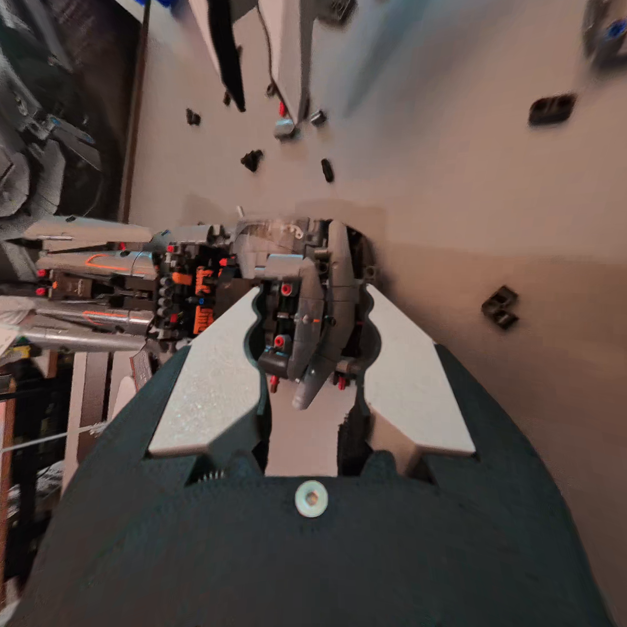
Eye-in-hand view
**Depth estimate for the point at (x=212, y=383), please.
[A] 144 mm
[B] 77 mm**
B

**Tell me the distance from the viewpoint to the point at (x=57, y=334).
[A] 64 mm
[B] 120 mm
[C] 226 mm
[D] 34 mm**
C

**As seen in the photo, which lies farther from the camera: the point at (x=63, y=411) or the point at (x=36, y=389)?
[A] the point at (x=36, y=389)
[B] the point at (x=63, y=411)**
B

**Which is more close to camera, the point at (x=165, y=462) or the point at (x=495, y=372)?
[A] the point at (x=165, y=462)
[B] the point at (x=495, y=372)**
A

**From where this photo was taken, how far away is the point at (x=443, y=278)?
[A] 89 mm
[B] 148 mm**
B

